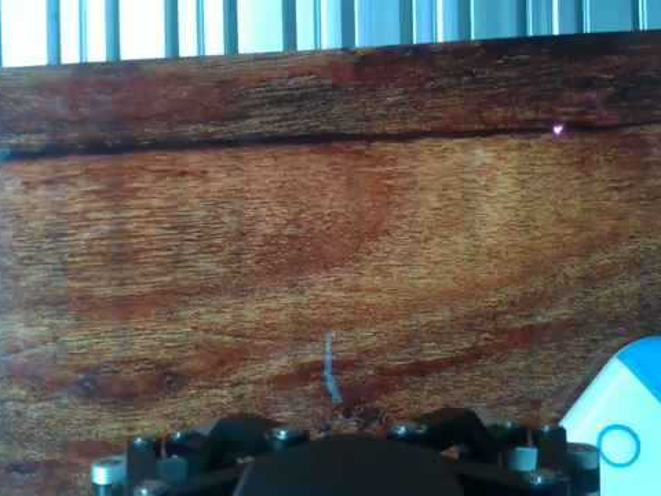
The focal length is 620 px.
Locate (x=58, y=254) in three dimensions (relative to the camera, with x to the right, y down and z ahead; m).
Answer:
(-0.181, 0.004, 0.426)

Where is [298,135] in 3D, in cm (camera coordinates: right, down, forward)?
(-2.2, -7.6, 42.2)

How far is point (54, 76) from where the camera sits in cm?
42.5

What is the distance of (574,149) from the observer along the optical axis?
419 mm

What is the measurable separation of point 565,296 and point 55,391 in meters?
0.35

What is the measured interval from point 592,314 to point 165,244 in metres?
0.29

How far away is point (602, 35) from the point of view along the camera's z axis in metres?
0.42

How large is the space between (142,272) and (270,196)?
3.93 inches

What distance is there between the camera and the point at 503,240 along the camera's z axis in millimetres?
420

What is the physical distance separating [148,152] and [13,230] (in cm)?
10.3

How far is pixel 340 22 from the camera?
0.42 metres

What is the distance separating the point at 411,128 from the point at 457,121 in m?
0.03

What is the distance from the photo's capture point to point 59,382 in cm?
42.7

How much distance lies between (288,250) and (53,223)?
158mm

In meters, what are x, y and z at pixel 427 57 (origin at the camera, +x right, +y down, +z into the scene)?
(0.066, -0.130, 0.420)

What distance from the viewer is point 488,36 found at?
42.0 centimetres

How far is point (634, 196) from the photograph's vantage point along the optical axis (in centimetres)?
41.8

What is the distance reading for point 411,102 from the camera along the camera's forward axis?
0.42 meters
